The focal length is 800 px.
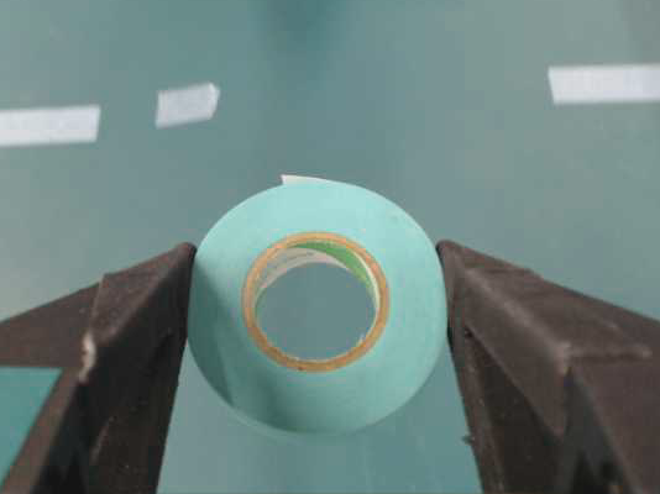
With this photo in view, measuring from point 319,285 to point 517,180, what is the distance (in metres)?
0.089

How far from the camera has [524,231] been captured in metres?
0.306

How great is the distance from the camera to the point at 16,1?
376 millimetres

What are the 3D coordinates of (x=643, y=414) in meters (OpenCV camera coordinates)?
(0.031, 0.017, 0.081)

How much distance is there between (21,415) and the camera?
0.260 ft

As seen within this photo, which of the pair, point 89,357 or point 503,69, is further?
point 503,69

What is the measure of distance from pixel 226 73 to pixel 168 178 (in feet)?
0.189

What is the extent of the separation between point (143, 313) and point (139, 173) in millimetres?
220

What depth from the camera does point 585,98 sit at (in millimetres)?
334

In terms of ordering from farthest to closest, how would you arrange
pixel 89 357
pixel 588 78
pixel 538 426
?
1. pixel 588 78
2. pixel 538 426
3. pixel 89 357

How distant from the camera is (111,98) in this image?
345 millimetres

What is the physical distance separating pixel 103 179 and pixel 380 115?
0.117 metres

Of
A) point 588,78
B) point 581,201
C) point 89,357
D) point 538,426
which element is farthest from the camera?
point 588,78

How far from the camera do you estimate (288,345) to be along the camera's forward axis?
288 millimetres

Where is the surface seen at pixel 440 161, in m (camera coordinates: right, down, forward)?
(0.044, -0.034, 0.323)

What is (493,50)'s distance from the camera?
34.9 cm

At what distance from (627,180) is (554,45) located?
0.072m

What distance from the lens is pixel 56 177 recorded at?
0.327 metres

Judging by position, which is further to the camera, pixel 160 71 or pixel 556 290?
pixel 160 71

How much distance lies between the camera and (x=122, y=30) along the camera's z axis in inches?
14.33

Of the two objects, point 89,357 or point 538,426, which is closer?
point 89,357

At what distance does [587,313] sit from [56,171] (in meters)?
0.267

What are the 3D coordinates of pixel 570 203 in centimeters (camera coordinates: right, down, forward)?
(9.2, -1.7, 31.1)
